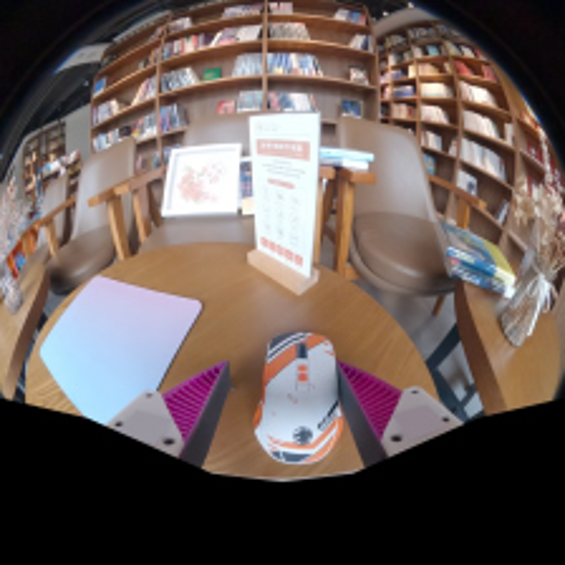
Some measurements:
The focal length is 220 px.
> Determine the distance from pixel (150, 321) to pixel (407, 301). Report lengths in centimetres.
It's about 115.2 cm.
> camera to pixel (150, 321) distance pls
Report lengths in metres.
Roughly 0.234 m.
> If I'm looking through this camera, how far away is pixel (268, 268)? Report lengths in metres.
About 0.305 m from the camera.
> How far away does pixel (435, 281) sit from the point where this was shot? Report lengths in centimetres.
Roughly 49.5 cm.
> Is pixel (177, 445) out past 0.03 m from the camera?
Yes.
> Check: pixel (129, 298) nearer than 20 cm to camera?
No.
